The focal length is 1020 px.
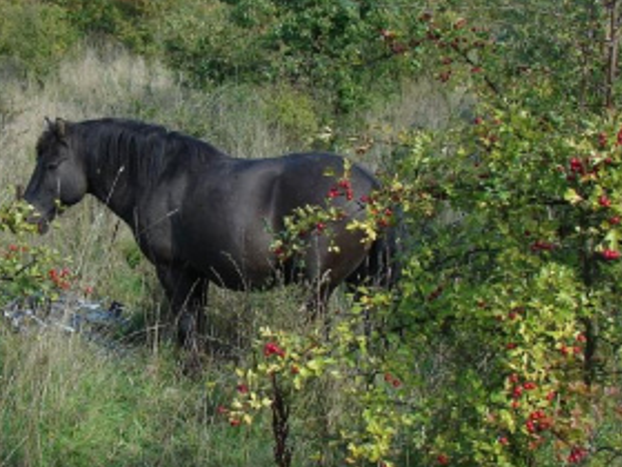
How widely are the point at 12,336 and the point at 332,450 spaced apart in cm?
230

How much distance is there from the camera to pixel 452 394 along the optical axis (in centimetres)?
270

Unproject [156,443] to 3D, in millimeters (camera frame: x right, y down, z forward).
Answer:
(-712, 968, 4675)

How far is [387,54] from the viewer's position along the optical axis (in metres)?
3.28

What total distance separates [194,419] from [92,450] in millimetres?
512

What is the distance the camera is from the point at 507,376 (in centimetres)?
263

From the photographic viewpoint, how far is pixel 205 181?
6312 millimetres

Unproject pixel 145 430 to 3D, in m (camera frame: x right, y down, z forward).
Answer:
(-0.82, 0.98, 5.02)

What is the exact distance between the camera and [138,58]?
16.6 meters

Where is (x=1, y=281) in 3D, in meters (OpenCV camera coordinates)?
(-0.98, 0.15, 3.16)

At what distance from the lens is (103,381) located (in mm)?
5409

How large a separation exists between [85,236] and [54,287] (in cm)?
446

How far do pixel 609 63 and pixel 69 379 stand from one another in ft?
10.6

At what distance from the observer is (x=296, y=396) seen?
4657 mm

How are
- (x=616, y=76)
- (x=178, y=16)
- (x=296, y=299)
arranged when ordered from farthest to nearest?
(x=178, y=16)
(x=296, y=299)
(x=616, y=76)

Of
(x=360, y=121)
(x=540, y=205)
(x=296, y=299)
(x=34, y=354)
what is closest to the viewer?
(x=540, y=205)

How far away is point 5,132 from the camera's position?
10.5 metres

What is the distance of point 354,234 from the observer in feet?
20.0

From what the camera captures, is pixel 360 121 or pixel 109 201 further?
pixel 360 121

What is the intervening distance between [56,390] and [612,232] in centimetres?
334

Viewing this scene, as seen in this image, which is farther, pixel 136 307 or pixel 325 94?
pixel 325 94

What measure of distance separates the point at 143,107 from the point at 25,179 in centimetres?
320

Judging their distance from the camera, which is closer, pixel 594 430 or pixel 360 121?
pixel 594 430
